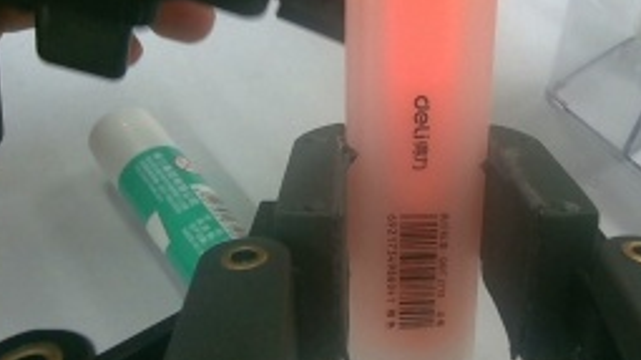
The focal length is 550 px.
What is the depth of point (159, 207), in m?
0.172
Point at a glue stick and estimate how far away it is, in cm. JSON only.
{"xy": [187, 220], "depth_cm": 16.7}
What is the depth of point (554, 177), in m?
0.082
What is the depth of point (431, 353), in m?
0.092
